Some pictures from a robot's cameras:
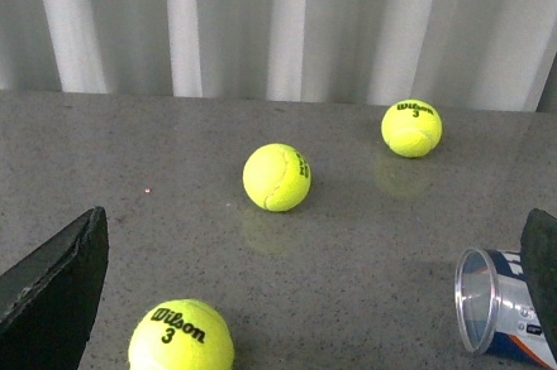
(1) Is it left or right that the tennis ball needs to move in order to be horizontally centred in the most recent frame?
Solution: right
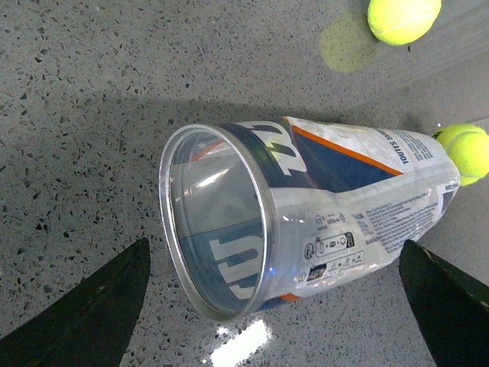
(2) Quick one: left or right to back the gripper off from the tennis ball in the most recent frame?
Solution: left
